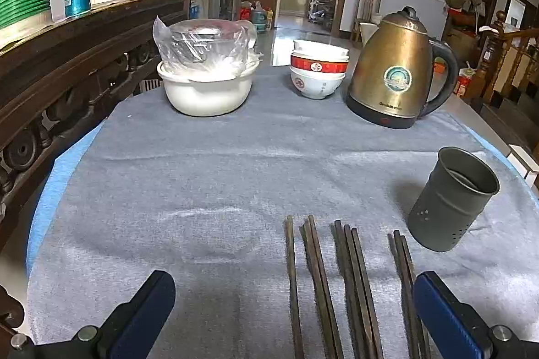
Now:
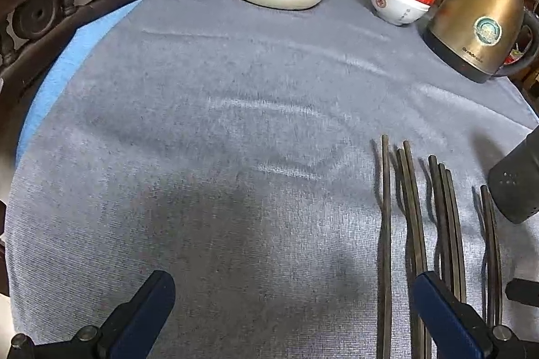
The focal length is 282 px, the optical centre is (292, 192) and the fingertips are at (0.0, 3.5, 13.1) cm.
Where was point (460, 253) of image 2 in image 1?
[369, 296]
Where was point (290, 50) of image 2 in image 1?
[218, 156]
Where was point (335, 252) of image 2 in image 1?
[255, 312]
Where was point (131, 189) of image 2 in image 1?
[112, 286]
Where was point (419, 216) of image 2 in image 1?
[323, 275]
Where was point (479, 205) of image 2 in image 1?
[394, 248]
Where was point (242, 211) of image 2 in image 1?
[185, 293]
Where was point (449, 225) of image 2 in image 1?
[355, 276]
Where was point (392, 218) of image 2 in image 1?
[299, 281]
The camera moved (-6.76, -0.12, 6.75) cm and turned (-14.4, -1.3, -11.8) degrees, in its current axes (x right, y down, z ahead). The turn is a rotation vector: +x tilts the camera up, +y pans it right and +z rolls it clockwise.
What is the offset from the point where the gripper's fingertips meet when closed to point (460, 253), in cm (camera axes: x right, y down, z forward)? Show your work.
In image 1: (369, 296)
Lens distortion: too large to triangulate
Estimated depth ≈ 18.4 cm
Right of the camera ≈ 12.9 cm
Down from the camera ≈ 4.7 cm
Offset = (right, down, depth) − fingertips = (12.9, 4.7, 18.4) − (0.0, 3.5, 13.1) = (12.9, 1.2, 5.3) cm
Would closing now pinch that exact spot? no
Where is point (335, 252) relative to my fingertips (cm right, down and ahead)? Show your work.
In image 1: (255, 312)
Lens distortion: too large to triangulate
Estimated depth ≈ 17.2 cm
Right of the camera ≈ 2.7 cm
Down from the camera ≈ 3.8 cm
Offset = (right, down, depth) − fingertips = (2.7, 3.8, 17.2) − (0.0, 3.5, 13.1) = (2.7, 0.3, 4.1) cm
Would closing now pinch that exact spot? no
